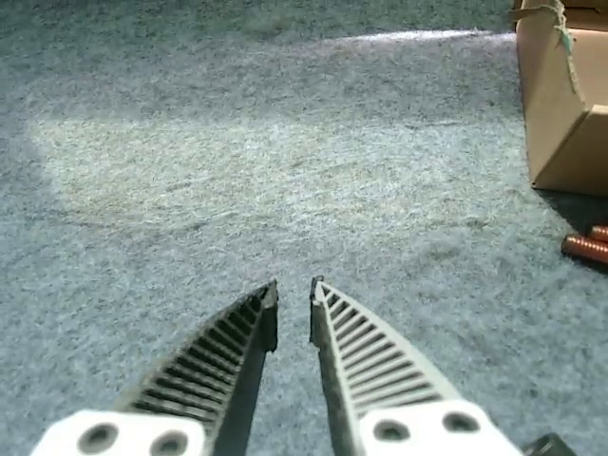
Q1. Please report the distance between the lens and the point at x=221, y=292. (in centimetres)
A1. 18.7 cm

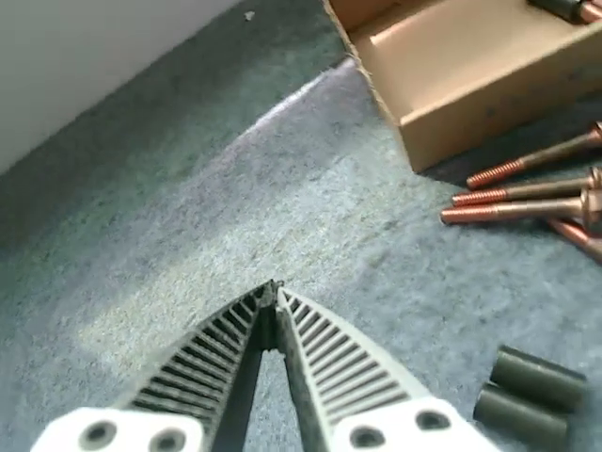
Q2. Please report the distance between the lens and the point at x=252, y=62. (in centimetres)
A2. 36.8 cm

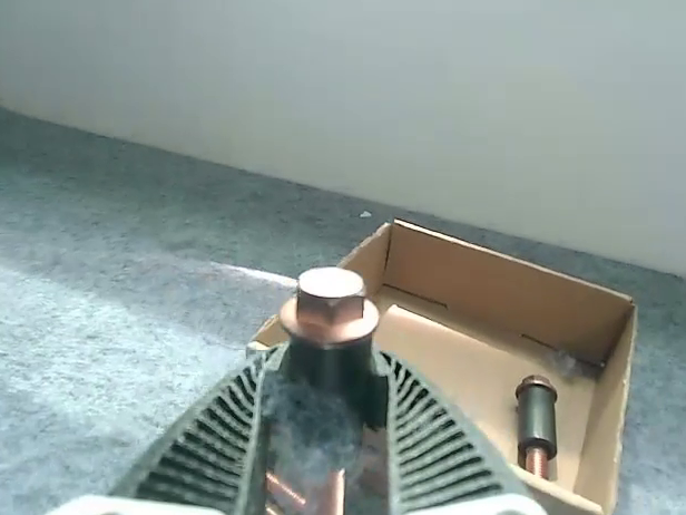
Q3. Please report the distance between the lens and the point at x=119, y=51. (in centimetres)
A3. 52.4 cm

